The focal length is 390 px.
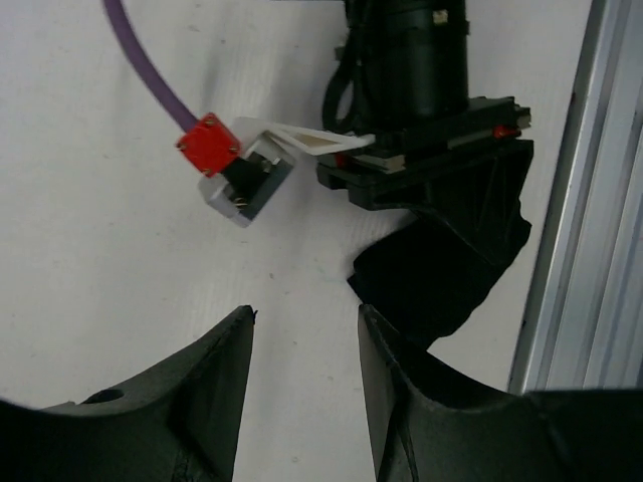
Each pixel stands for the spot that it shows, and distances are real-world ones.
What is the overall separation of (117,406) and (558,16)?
0.348m

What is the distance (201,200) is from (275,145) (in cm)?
10.4

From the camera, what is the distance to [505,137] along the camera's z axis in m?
0.198

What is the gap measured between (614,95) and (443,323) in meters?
0.208

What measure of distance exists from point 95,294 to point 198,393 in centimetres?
22.4

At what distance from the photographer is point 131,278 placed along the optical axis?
26.2 cm

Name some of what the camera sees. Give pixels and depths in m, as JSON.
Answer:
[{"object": "underwear", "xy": [442, 271], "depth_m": 0.258}]

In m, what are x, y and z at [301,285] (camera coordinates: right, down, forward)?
(-0.018, 0.029, 0.273)

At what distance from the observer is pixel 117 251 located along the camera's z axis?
260 millimetres

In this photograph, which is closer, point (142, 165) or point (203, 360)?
point (203, 360)

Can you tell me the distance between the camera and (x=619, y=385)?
294 mm

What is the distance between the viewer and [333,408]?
280 mm

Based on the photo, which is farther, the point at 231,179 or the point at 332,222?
the point at 332,222

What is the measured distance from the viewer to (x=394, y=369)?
0.282 feet

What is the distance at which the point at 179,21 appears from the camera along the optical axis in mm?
254

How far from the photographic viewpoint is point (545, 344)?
0.288m

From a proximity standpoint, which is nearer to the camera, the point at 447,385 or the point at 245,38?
the point at 447,385

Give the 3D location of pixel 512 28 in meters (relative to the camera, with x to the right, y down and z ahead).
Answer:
(0.131, -0.153, 0.274)
